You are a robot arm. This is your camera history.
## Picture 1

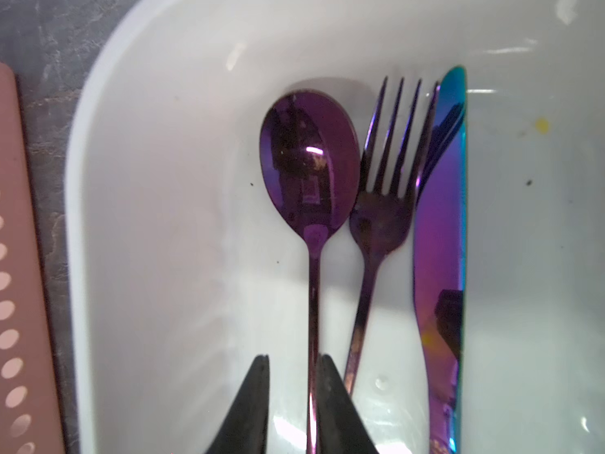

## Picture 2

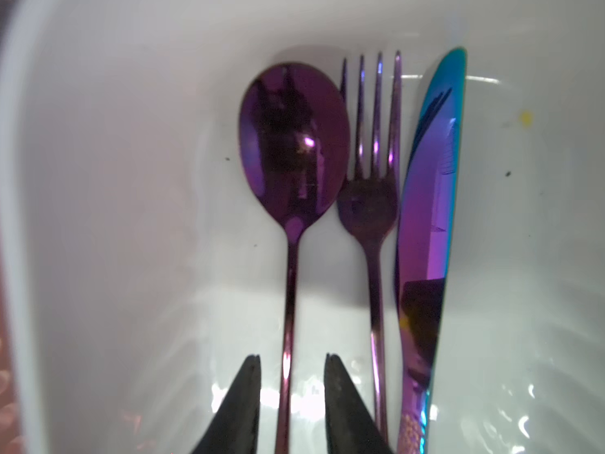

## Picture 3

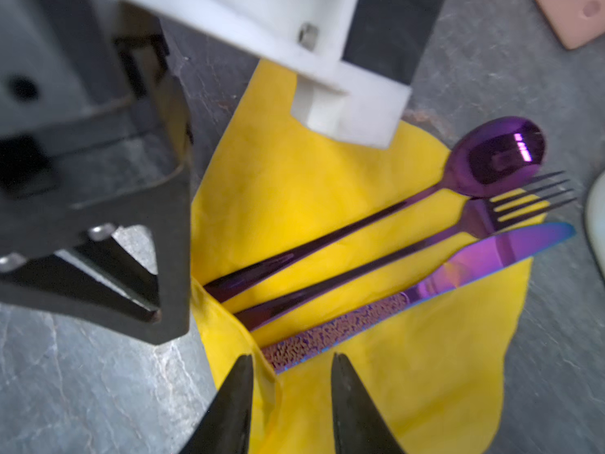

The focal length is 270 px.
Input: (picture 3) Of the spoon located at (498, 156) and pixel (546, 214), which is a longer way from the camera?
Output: pixel (546, 214)
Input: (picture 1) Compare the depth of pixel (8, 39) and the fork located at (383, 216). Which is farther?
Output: pixel (8, 39)
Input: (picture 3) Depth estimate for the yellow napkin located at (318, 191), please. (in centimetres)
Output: 15.7
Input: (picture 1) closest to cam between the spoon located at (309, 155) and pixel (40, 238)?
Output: spoon located at (309, 155)
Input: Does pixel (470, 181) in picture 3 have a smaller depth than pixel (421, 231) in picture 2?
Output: No
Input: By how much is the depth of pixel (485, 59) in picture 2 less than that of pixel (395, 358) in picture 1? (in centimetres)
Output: 2.1
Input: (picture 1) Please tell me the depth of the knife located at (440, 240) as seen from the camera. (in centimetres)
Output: 10.1
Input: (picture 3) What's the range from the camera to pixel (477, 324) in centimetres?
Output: 16.7
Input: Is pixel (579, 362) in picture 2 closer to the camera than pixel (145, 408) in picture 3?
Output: Yes
